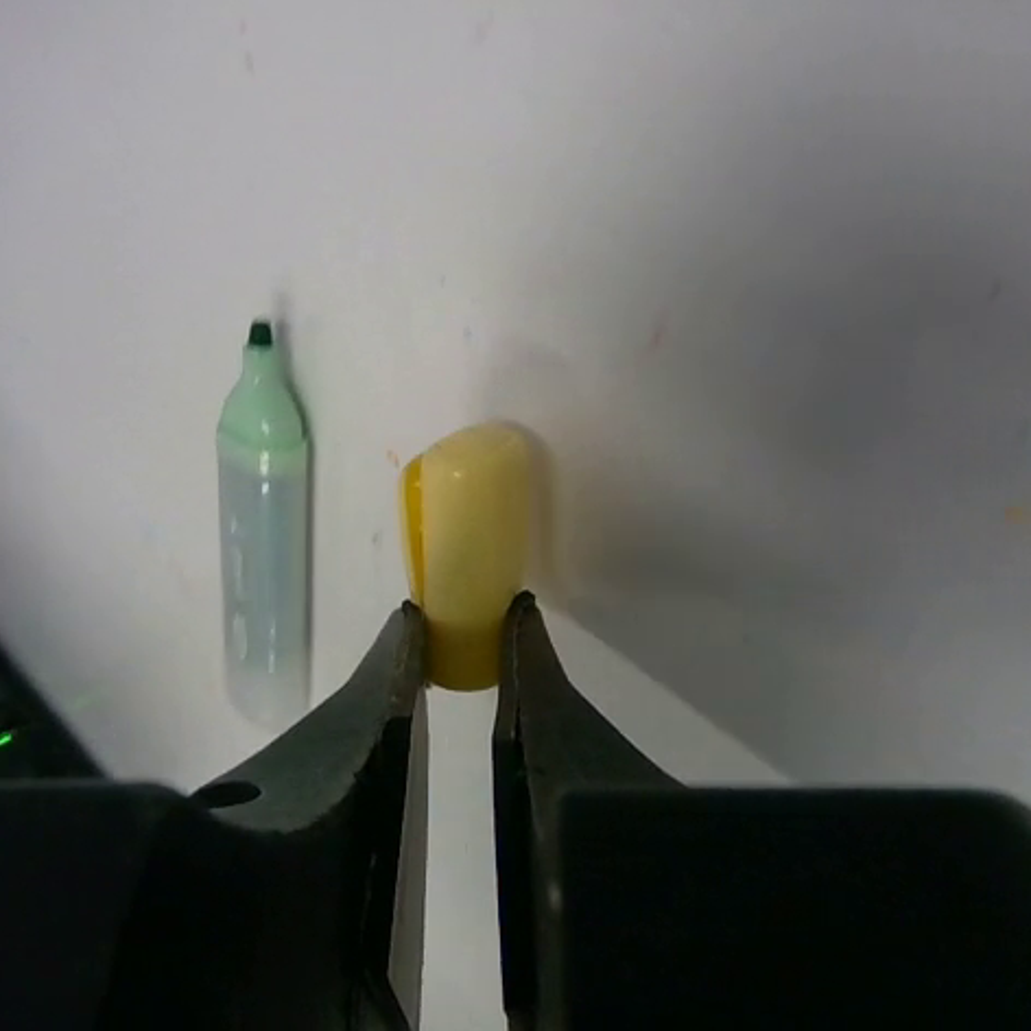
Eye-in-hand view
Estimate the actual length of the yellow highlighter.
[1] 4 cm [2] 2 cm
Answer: 1
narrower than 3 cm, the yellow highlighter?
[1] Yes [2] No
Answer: 1
